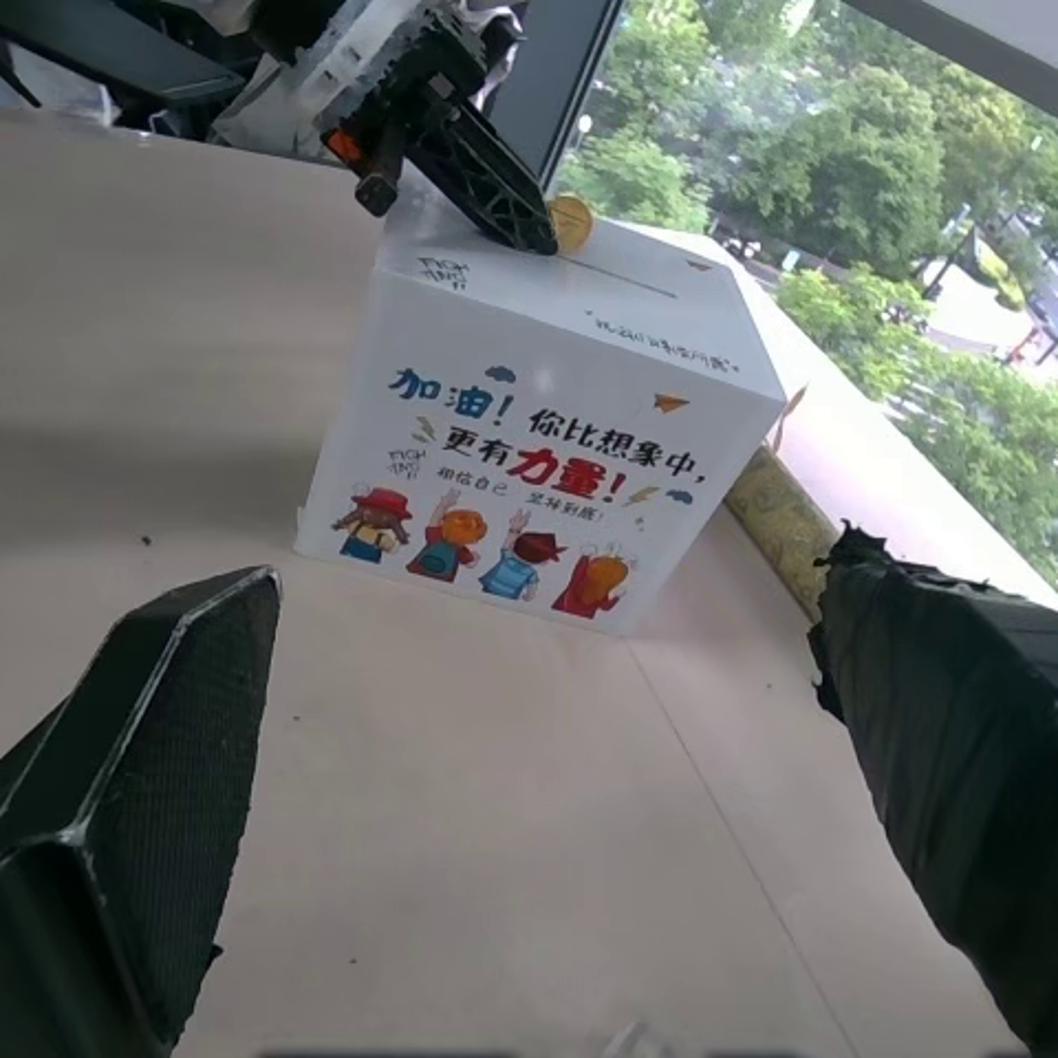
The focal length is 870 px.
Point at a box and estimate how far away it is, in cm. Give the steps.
Pixel: (554, 417)
Edges: (355, 357), (738, 471)
Size in pixels = sqrt((738 - 355)**2 + (471 - 357)**2) = 400 px
Physical size ~ 15.7 cm
Distance = focal length * physical size / size in pixels = 870 * 15.7 / 400 = 34.1 cm
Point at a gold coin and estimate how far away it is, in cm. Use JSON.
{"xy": [574, 219], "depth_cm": 37.5}
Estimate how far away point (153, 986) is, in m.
0.07
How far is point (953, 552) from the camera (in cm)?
55.1
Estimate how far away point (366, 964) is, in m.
0.28
